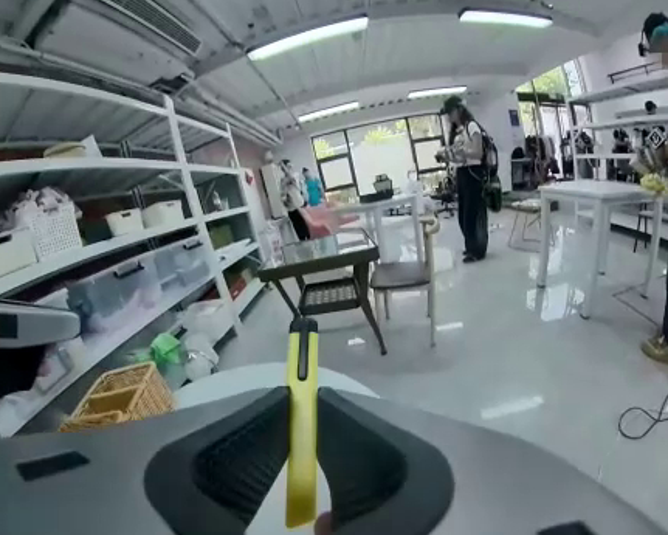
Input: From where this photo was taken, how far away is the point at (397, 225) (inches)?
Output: 87.6 inches
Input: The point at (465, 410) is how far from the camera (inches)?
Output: 34.8 inches
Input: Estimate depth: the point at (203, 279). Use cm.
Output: 147.5 centimeters
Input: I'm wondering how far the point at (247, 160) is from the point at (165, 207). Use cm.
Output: 343.8 centimeters
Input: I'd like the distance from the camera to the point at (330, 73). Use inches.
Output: 127.4 inches
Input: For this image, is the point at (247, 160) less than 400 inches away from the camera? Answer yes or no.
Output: Yes
